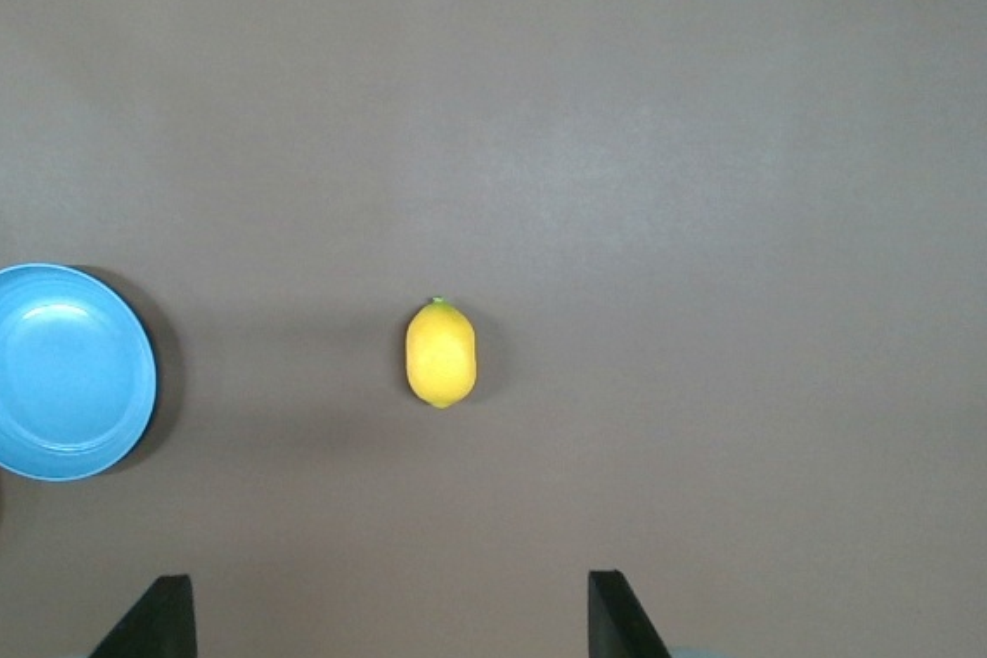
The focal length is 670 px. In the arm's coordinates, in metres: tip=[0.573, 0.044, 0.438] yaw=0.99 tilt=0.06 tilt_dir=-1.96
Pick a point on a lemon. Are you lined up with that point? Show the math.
Lemon: pixel (440, 355)
Going straight down, the gripper lands at: (447, 353)
Error right in the image ≈ -0.006 m
Error up in the image ≈ -0.002 m
Image right, in the arm's axes = (cos(yaw), sin(yaw)) = (cos(0.99), sin(0.99)) = (0.549, 0.836)
Image up, in the arm's axes = (-sin(yaw), cos(yaw)) = (-0.836, 0.549)
Move = error right × image right + error up × image up = -0.006 × (0.549, 0.836) + (-0.002) × (-0.836, 0.549) = (-0.002, -0.006) m
New position = tip + move = (0.573, 0.044) + (-0.002, -0.006) = (0.571, 0.038) m
Distance to move = √((-0.002)² + (-0.006)²) = 0.006 m
Lined up (within 0.02 m)? 0.006 < 0.02, so yes
